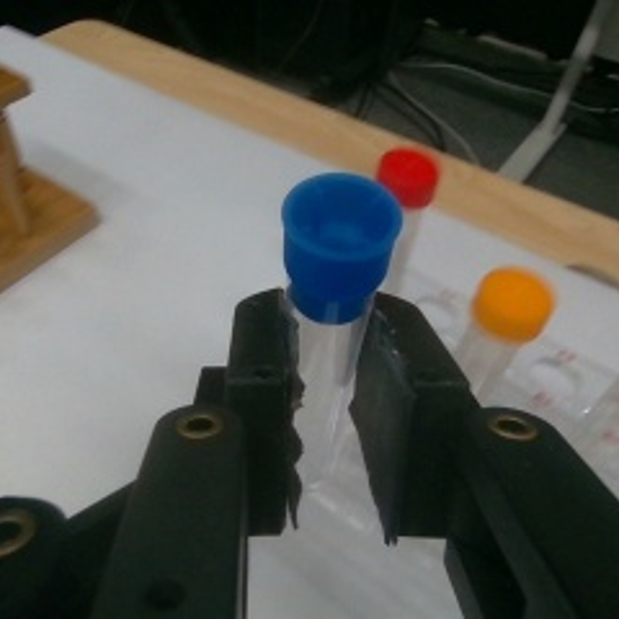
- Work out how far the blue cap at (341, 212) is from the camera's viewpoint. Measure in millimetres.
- Approximately 66 millimetres.
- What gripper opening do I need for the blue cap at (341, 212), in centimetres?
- 1.2 centimetres wide.
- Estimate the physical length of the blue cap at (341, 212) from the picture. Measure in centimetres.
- Roughly 1.9 centimetres at its longest.
